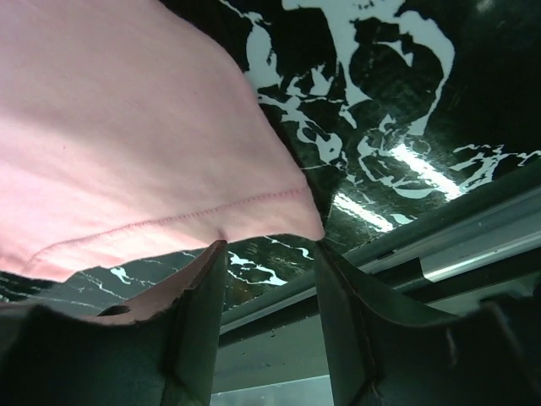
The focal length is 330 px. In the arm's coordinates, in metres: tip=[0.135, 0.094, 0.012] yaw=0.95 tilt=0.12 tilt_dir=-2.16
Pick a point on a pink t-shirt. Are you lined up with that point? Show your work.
Pink t-shirt: at (141, 151)
Going straight down, the gripper lands at: (271, 236)
Error right in the picture ≈ -0.045 m
Error up in the picture ≈ 0.050 m
Picture right, in the arm's axes = (cos(yaw), sin(yaw)) = (cos(0.95), sin(0.95)) = (0.582, 0.813)
Picture up, in the arm's axes = (-sin(yaw), cos(yaw)) = (-0.813, 0.582)
Move = error right × picture right + error up × picture up = -0.045 × (0.582, 0.813) + 0.050 × (-0.813, 0.582) = (-0.067, -0.007) m
Target = tip + move = (0.135, 0.094) + (-0.067, -0.007) = (0.068, 0.087) m
Distance to move = √((-0.067)² + (-0.007)²) = 0.067 m
Lined up (within 0.02 m)? 0.067 ≥ 0.02, so no
